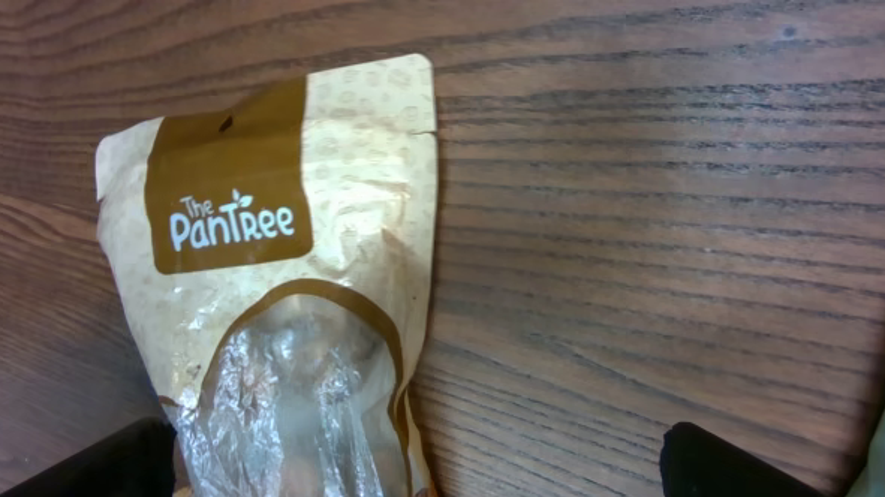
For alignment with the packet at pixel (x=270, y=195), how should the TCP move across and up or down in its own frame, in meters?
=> 0.053 meters to the left and 0.026 meters up.
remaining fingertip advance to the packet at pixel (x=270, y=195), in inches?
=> 3.3 inches.
